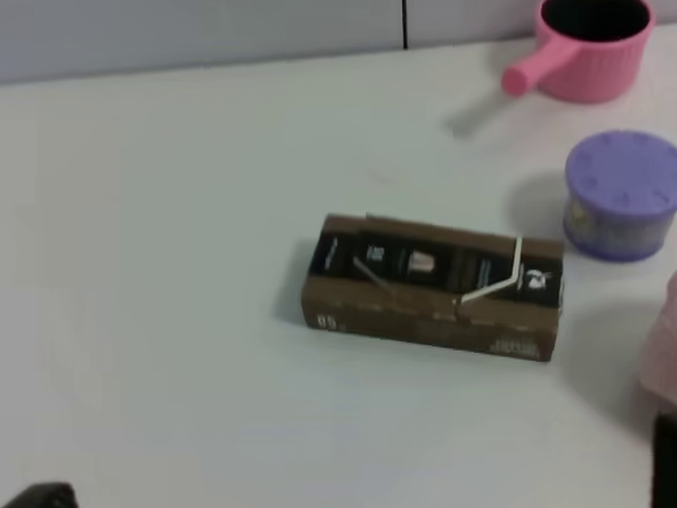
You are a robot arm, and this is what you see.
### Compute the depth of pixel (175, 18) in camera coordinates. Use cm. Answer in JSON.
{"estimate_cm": 68.2}

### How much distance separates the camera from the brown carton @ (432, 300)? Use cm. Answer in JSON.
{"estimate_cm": 47.0}

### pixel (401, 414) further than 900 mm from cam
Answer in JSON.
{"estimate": false}

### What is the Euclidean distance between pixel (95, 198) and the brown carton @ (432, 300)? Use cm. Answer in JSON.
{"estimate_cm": 28.8}

